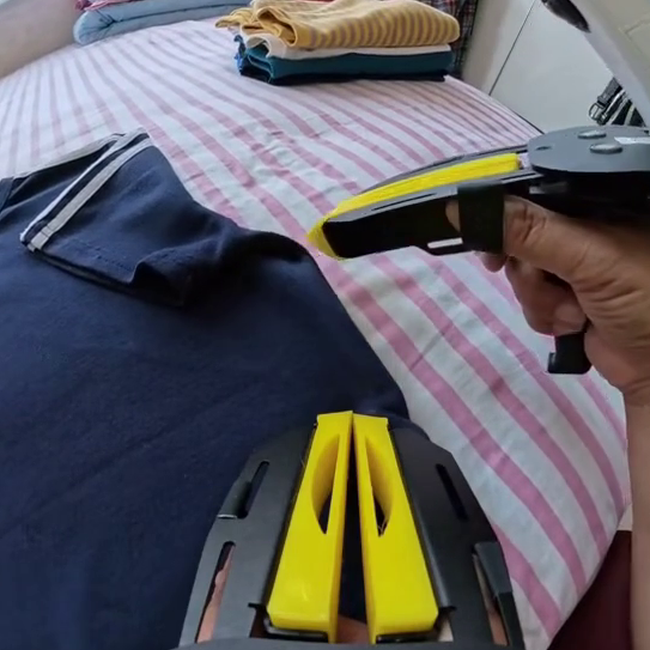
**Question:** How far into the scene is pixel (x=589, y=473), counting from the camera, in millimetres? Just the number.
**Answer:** 249

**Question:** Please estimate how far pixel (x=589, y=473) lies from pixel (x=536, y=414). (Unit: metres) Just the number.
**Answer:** 0.086

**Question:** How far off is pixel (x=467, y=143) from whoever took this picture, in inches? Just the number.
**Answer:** 23.0

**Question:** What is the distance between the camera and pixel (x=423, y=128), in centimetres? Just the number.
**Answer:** 59.0

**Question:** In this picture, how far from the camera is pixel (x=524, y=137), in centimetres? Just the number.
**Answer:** 67.8

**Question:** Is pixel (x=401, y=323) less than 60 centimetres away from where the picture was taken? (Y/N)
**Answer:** Y

